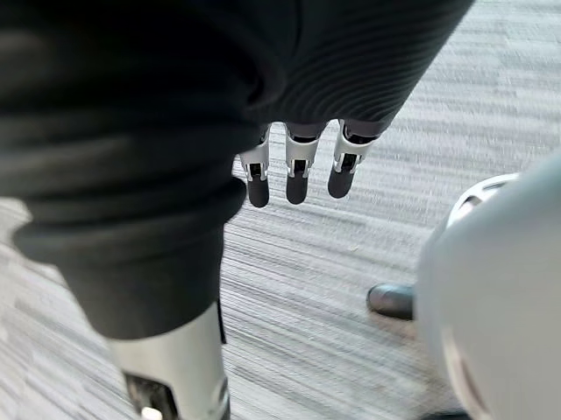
How far back from point column 317, row 116 is point column 319, row 324 along the optical axis in cm? roughly 47.1 cm
How far back from point column 107, row 179 is point column 350, row 134 along the optical axis in cm? roughly 8.2 cm
How far back from point column 419, row 21 is point column 270, row 116 along the optical axis in cm? roughly 2.6 cm
What's the depth to point column 428, row 142 in cm? roughly 54.7 cm
Now find how far point column 419, row 21 is from point column 350, row 134. (Unit: cm) roughly 7.0 cm
How much is the distance from point column 428, row 142 to point column 317, row 116 in cm? roughly 56.2 cm
